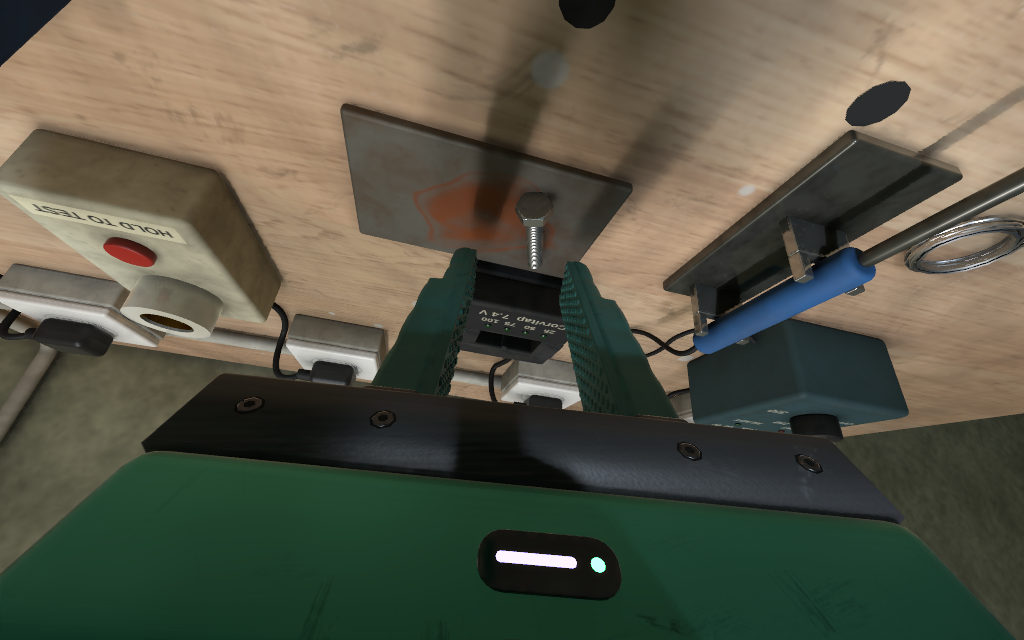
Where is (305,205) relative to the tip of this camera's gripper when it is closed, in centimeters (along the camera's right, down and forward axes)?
(-12.8, -4.6, 2.6)

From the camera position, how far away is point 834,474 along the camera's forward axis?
74 millimetres

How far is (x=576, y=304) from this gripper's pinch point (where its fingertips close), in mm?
52

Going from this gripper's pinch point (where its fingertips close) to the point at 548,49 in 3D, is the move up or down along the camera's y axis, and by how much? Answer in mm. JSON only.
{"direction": "up", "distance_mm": 76}

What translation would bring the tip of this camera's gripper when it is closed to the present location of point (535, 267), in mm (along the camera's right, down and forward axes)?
(11, -9, 35)

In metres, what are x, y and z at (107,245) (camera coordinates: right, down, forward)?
(-0.217, -0.040, 0.207)

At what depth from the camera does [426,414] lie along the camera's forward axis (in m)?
0.074

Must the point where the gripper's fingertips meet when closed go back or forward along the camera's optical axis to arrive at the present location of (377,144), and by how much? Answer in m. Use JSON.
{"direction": "back", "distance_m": 0.027}

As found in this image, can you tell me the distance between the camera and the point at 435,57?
0.148 m

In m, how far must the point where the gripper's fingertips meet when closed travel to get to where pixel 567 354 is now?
0.224

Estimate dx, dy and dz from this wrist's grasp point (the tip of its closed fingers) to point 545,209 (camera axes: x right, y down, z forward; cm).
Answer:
(1.3, -3.2, -1.5)

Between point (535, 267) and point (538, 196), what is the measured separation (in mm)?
55

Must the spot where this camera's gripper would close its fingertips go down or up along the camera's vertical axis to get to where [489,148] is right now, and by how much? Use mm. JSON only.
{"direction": "up", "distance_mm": 56}

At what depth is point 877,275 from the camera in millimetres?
244

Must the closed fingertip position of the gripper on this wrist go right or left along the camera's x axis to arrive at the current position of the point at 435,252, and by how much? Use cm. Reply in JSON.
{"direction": "left", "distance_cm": 5.6}

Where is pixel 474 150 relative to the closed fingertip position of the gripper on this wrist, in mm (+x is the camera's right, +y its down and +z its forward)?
(-21, -55, -29)

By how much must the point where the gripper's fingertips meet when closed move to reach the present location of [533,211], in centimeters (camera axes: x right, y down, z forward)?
(0.7, -3.1, -1.4)

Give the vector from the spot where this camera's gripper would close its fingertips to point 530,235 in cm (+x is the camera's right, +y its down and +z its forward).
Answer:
(0.6, -2.3, 0.4)

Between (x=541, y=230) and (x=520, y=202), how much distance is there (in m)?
0.021
